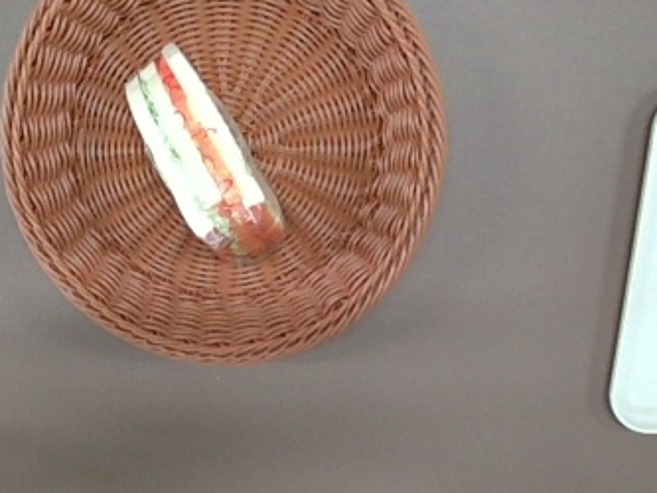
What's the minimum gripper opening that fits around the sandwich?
The real width of the sandwich is roughly 2.1 inches.
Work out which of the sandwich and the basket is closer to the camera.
Between the sandwich and the basket, the one more in the foreground is the sandwich.
